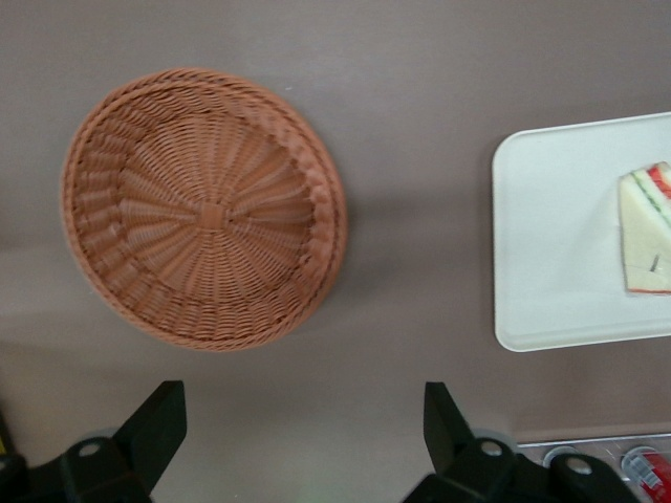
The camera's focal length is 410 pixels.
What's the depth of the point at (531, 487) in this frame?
9.7 cm
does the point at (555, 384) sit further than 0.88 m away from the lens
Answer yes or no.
no
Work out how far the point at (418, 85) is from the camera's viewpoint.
42.3 cm
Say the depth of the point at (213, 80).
36.8 cm
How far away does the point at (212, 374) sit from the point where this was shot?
53.3 cm
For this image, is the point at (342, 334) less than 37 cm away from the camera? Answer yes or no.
no
